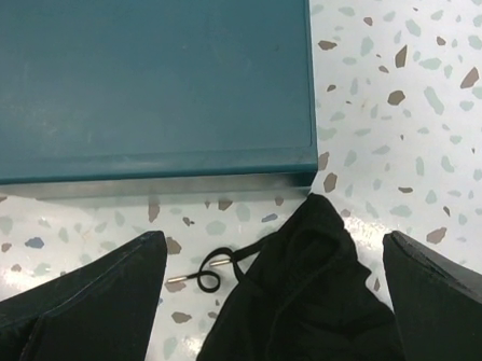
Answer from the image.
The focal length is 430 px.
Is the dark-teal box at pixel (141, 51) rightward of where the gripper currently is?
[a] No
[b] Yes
a
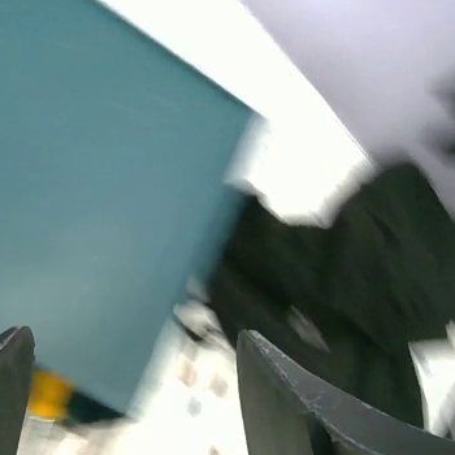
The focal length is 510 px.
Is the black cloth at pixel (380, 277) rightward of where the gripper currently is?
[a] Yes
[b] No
a
